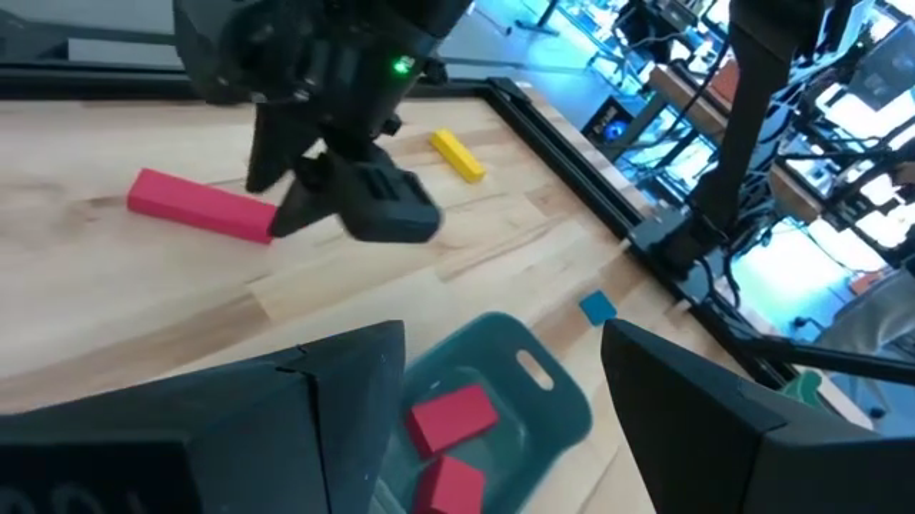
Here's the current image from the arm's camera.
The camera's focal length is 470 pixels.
(1) Which side of centre would the blue block @ 598,309 appear on in a copy of this photo wrongly mirrored left-to-right once, left or right?
Solution: Left
(2) In a horizontally flipped copy of this photo, which side of the red block @ 166,197 would the blue block @ 598,309 be on: right or left?
Solution: Left
(3) For an observer way out past the blue block @ 598,309 and the red block @ 166,197, facing the camera, which would be the background object, the red block @ 166,197 or the blue block @ 598,309?
Solution: The red block
(4) If depth keying removed only the more distant of the blue block @ 598,309 and the red block @ 166,197, would the red block @ 166,197 disappear from the picture?
Solution: No
